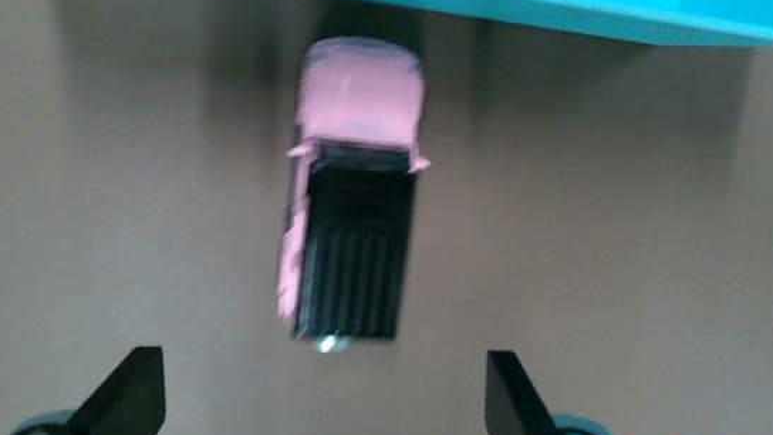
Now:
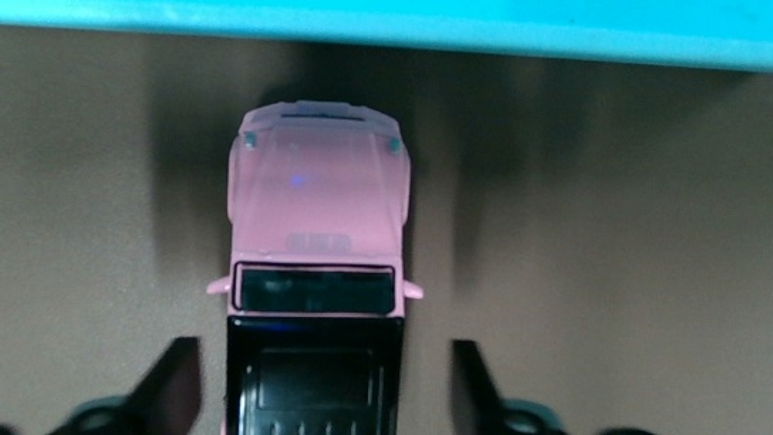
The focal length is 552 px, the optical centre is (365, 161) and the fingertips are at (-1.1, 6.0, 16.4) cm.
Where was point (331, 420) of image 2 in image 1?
[372, 229]
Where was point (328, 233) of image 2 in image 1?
[370, 123]
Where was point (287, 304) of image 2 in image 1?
[345, 168]
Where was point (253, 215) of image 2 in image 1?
[324, 107]
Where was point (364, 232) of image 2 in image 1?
[392, 124]
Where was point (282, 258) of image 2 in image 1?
[340, 136]
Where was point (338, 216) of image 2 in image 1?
[377, 113]
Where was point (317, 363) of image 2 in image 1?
[363, 196]
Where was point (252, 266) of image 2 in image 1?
[321, 140]
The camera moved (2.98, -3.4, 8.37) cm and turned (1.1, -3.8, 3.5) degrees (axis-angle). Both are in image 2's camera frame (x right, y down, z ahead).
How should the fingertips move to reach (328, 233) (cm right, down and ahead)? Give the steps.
Same point in image 1: (370, 123)
Lens distortion: small
Corrected for the turn = (370, 123) rotated by (-1.1, 3.8, -3.5) degrees = (405, 132)
Parallax in y = 132 - 233 = -101 px
Pixels from centre = 132 - 161 = -29 px
Depth = (focal length * move down - pixels from centre * move ahead) / parallax = (552 * (-3.4) - (-29) * 8.37) / (-101) = (-1876.8 - (-242.73)) / (-101) = -1634.07 / (-101) = 16.2 cm
Right of the camera = (x - centre x) * depth / focal length = (328 - 365) * 16.2 / 552 = -1.1 cm
Down from the camera = (y - centre y) * depth / focal length = (233 - 161) * 16.2 / 552 = 2.1 cm
From the fingertips = (right, down, depth) - fingertips = (-1.1, 2.1, 16.2) - (-1.1, 6.0, 16.4) = (0.0, -3.9, -0.2) cm
If I closed now, would that point be between the fingertips? no
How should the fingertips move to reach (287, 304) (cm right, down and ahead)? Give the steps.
Same point in image 1: (345, 168)
Lens distortion: small
Corrected for the turn = (345, 168) rotated by (-1.1, 3.8, -3.5) degrees = (382, 179)
Parallax in y = 179 - 304 = -125 px
Pixels from centre = 179 - 161 = 18 px
Depth = (focal length * move down - pixels from centre * move ahead) / parallax = (552 * (-3.4) - 18 * 8.37) / (-125) = (-1876.8 - 150.66) / (-125) = -2027.46 / (-125) = 16.2 cm
Right of the camera = (x - centre x) * depth / focal length = (287 - 365) * 16.2 / 552 = -2.3 cm
Down from the camera = (y - centre y) * depth / focal length = (304 - 161) * 16.2 / 552 = 4.2 cm
From the fingertips = (right, down, depth) - fingertips = (-2.3, 4.2, 16.2) - (-1.1, 6.0, 16.4) = (-1.2, -1.8, -0.2) cm
If I closed now, would that point be between the fingertips? maybe
